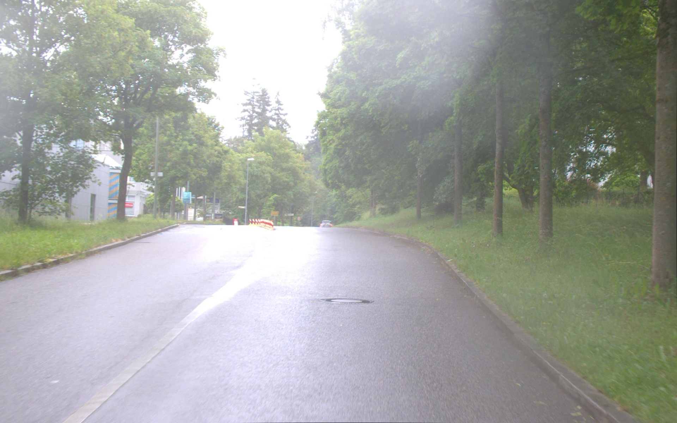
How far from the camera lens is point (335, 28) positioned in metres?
65.3

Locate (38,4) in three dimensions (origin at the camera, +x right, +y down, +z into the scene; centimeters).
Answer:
(-998, -677, 4051)

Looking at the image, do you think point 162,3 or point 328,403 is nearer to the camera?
point 328,403

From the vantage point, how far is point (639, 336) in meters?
11.2

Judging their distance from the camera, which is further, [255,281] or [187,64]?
[187,64]

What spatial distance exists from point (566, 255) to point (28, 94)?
2251 centimetres

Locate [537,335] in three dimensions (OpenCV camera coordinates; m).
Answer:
(2.03, 1.29, 12.18)

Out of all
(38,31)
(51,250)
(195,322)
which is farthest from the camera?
(38,31)

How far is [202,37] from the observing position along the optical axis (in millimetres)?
51467

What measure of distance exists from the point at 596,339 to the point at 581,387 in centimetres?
179

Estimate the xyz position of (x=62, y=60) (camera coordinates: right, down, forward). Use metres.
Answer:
(-9.60, -5.11, 42.38)

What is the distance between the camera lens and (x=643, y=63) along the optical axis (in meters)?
27.6

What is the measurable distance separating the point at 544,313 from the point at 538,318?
226 mm

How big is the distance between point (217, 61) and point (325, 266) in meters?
29.2

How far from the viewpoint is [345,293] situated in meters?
17.4

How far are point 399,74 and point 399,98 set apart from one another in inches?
136

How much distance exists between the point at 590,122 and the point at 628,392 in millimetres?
24631

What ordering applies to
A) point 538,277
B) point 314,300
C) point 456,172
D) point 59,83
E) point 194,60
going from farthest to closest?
point 456,172 → point 194,60 → point 59,83 → point 538,277 → point 314,300

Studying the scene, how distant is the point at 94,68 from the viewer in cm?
4033

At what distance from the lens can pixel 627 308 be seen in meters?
13.5

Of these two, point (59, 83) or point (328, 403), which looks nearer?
point (328, 403)

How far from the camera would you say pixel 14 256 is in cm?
2191

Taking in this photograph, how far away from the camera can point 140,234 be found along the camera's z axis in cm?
3659
